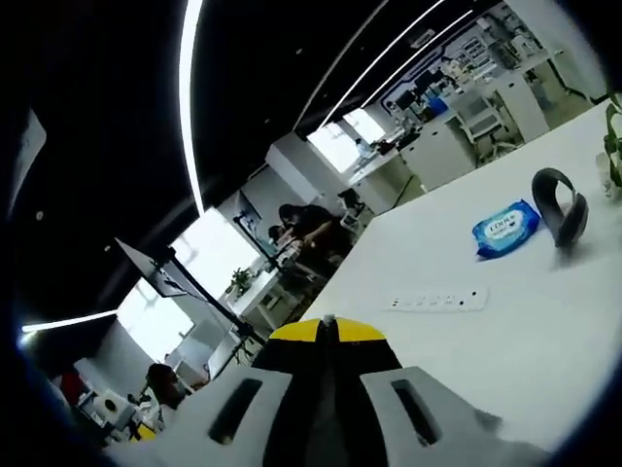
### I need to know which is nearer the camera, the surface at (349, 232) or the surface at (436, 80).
surface at (349, 232)

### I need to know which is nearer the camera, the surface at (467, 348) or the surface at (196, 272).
surface at (467, 348)

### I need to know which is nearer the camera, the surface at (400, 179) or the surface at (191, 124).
surface at (191, 124)

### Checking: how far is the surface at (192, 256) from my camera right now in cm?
369

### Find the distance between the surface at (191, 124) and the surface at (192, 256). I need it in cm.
305

